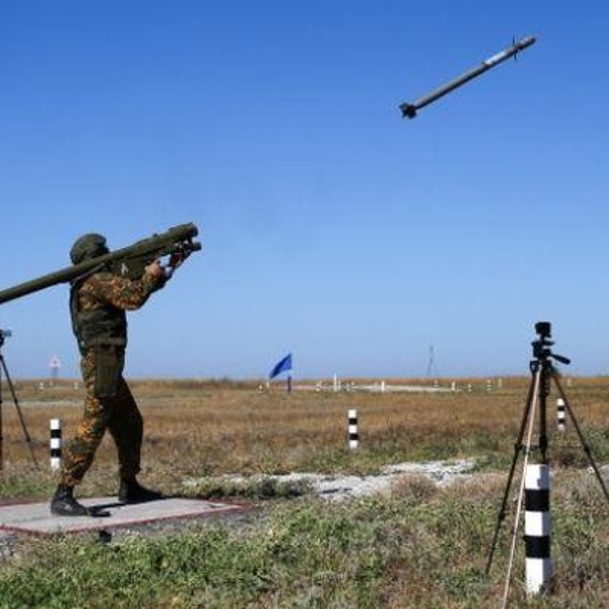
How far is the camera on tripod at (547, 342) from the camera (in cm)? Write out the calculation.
Opposite edges: (541, 320), (565, 364)
Physical size: about 32.5 cm
Size in pixels = sqrt((565 - 541)^2 + (364 - 320)^2) = 50 px
Focal length: about 1010 px
Depth = focal length * physical size / size in pixels = 1010 * 32.5 / 50 = 656.5 cm
